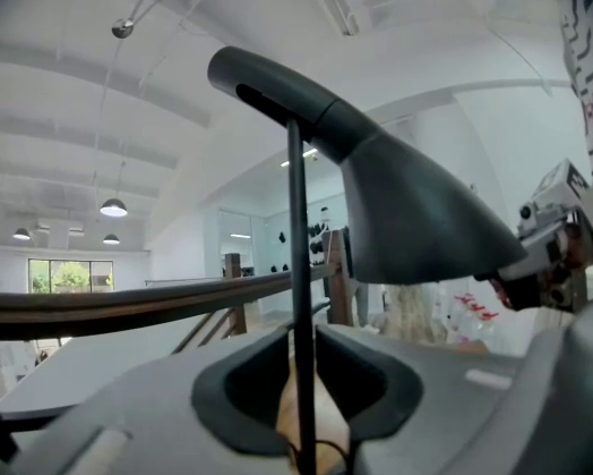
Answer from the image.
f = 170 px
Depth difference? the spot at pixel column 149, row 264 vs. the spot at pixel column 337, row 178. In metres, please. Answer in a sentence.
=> Taking the spot at pixel column 337, row 178 as the reference, the spot at pixel column 149, row 264 is farther away by 2.13 m.
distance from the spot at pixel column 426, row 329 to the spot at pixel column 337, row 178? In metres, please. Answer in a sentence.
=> The 3D distance between the spot at pixel column 426, row 329 and the spot at pixel column 337, row 178 comes to 3.12 m.
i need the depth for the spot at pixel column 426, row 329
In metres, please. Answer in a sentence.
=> The camera is separated from the spot at pixel column 426, row 329 by 1.71 m.
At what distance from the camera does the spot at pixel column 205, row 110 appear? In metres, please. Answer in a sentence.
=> The estimated depth of the spot at pixel column 205, row 110 from the camera is 2.49 m.
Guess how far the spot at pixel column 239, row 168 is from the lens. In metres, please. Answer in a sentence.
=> In camera coordinates, the spot at pixel column 239, row 168 has a depth of 2.06 m.
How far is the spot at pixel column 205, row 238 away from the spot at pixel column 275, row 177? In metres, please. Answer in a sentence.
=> The distance of the spot at pixel column 205, row 238 from the spot at pixel column 275, row 177 is about 2.46 m.
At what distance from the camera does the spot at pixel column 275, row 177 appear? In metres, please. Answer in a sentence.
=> From the viewpoint of this photo, the spot at pixel column 275, row 177 is 4.46 m away.
